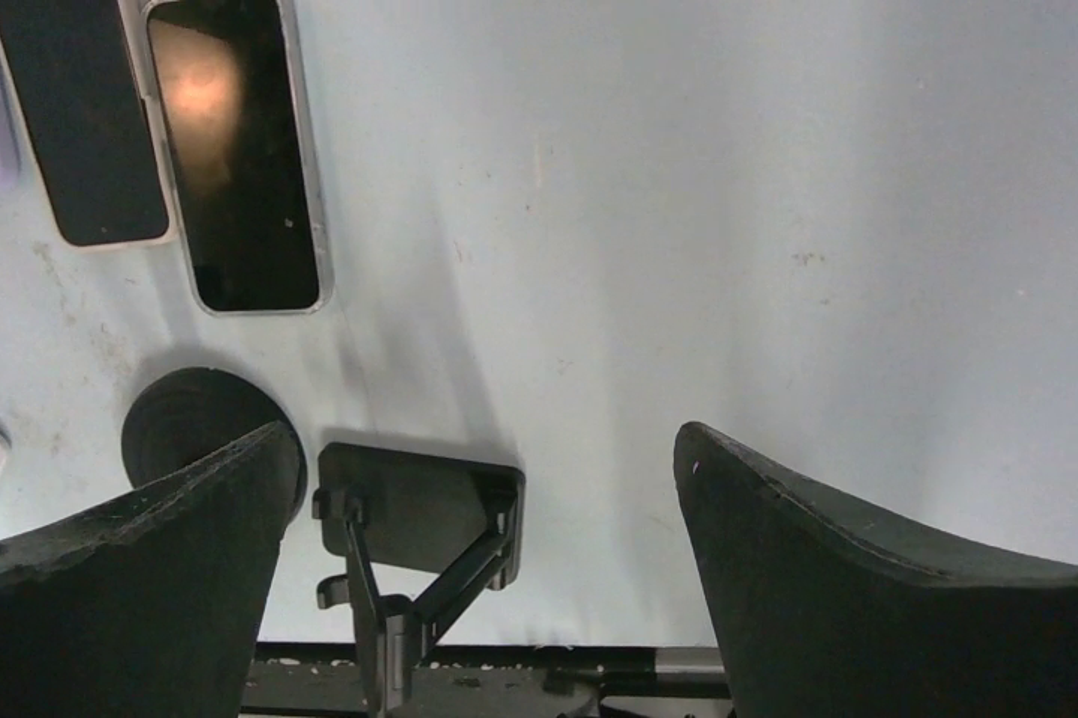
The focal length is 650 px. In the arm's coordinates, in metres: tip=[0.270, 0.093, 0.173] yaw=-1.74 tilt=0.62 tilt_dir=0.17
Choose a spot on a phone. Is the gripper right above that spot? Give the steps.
Phone: pixel (66, 45)
Going straight down, the gripper lands at: (569, 292)
Gap right in the image ≈ -0.240 m
Gap up in the image ≈ 0.117 m
Image right, in the arm's axes = (cos(yaw), sin(yaw)) = (cos(-1.74), sin(-1.74)) = (-0.168, -0.986)
Image up, in the arm's axes = (-sin(yaw), cos(yaw)) = (0.986, -0.168)
Move = gap right × image right + gap up × image up = -0.240 × (-0.168, -0.986) + 0.117 × (0.986, -0.168) = (0.156, 0.217) m
Goal = tip + move = (0.270, 0.093) + (0.156, 0.217) = (0.426, 0.310) m
Distance to move = √(0.156² + 0.217²) = 0.267 m
Lined up (within 0.02 m)? 0.267 ≥ 0.02, so no
